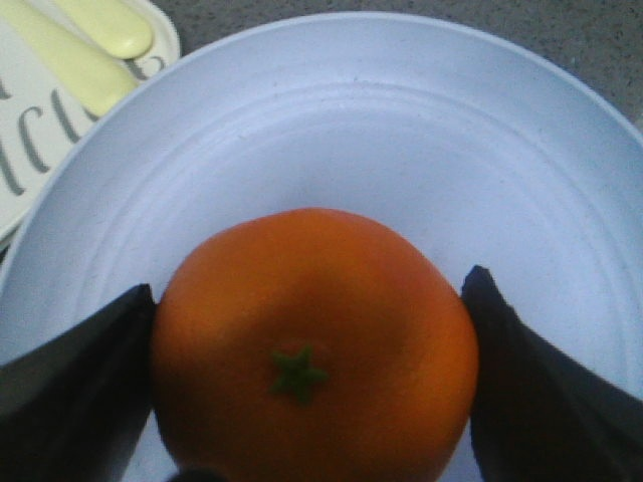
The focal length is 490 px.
Q1. The point at (482, 430) closer than 20 cm to the lens?
A1. Yes

Q2. The point at (34, 21) closer than 10 cm to the lens?
A2. No

Q3. The point at (4, 304) closer than 6.8 cm to the lens?
A3. No

